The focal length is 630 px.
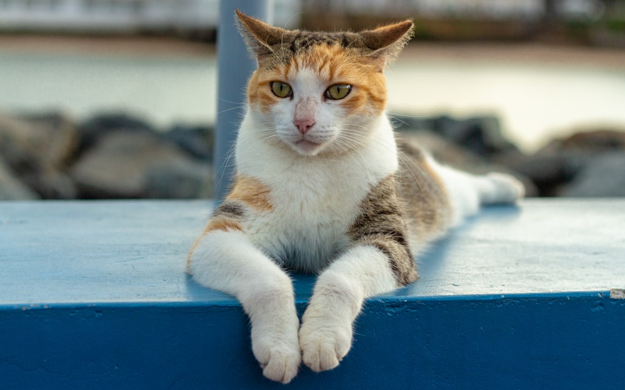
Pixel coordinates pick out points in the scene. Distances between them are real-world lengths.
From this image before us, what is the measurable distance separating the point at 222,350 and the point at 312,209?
1.48ft

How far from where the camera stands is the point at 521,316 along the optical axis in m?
1.38

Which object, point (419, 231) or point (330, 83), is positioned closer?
point (330, 83)

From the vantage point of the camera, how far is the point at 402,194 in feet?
6.57

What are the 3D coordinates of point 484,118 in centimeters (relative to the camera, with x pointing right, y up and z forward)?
(219, 97, 794)

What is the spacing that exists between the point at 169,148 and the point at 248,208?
5755mm

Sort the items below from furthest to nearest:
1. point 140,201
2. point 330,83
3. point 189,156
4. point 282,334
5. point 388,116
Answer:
point 189,156, point 140,201, point 388,116, point 330,83, point 282,334

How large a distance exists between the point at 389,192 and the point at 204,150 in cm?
566

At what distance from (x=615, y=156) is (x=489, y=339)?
5.35m

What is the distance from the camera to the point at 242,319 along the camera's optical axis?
1.29 metres

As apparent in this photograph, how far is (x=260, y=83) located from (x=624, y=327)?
41.3 inches

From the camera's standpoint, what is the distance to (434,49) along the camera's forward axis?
28.1ft

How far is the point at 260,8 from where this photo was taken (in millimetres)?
2420

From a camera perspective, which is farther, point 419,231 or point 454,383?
point 419,231

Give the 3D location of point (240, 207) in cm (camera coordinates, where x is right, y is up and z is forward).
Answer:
(-19, -3, 163)

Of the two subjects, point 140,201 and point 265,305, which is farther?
point 140,201

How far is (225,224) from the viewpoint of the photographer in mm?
1604

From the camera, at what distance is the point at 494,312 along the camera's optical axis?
4.50 ft

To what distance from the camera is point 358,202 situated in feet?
5.34

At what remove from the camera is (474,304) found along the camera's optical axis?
4.47ft

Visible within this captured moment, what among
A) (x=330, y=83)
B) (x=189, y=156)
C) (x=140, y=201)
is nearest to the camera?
(x=330, y=83)

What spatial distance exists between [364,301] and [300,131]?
436mm

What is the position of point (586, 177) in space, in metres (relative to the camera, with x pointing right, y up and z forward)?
(2.54, 0.16, 5.79)
